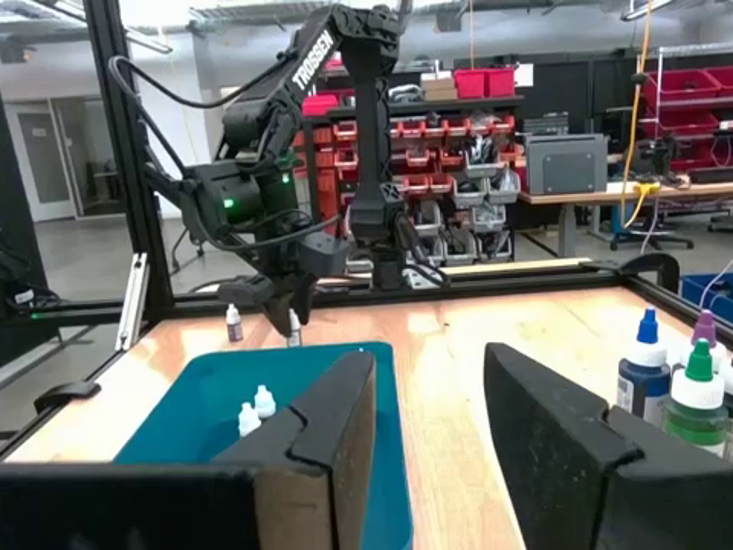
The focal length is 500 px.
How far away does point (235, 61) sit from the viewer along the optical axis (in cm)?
457.9

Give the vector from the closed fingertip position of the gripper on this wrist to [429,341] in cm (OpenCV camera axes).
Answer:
(6.7, 6.6, 51.4)

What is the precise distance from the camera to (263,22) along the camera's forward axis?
14.668 ft

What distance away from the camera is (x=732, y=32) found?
14.447 ft

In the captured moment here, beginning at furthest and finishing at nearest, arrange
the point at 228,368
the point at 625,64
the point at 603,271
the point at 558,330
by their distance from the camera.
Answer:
the point at 625,64 > the point at 603,271 > the point at 558,330 > the point at 228,368

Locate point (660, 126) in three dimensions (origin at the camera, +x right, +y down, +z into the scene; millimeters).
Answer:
(2154, -1089, 3458)

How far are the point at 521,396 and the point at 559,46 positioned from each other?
5221 millimetres

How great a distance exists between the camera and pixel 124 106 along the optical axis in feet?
2.325

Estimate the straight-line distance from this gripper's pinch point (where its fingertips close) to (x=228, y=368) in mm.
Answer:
401

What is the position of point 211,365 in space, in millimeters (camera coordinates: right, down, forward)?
(-148, 87, 472)

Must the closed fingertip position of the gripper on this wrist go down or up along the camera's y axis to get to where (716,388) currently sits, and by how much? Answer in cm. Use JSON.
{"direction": "down", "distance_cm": 5.0}

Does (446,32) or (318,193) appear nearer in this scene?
(318,193)

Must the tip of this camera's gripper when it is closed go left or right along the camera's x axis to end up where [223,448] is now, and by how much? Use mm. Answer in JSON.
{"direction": "left", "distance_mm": 142}

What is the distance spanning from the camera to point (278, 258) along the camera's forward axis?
56.9 centimetres

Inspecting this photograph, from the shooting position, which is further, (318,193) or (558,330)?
(318,193)

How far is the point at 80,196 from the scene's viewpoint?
15.110 ft

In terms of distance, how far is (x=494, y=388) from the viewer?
0.309ft

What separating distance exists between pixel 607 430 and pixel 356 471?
36mm

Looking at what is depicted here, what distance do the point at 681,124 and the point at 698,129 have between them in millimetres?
116

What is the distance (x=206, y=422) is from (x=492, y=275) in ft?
1.729

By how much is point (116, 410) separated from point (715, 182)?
2789 millimetres

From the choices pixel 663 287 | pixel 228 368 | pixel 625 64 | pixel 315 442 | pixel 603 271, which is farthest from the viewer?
pixel 625 64

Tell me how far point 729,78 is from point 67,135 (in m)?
5.465

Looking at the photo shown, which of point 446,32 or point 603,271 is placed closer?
point 603,271

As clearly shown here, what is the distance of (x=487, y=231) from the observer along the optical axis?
7.546 ft

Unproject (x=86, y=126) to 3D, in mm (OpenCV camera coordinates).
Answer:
(-2553, -1360, 4529)

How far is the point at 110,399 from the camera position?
54.9 cm
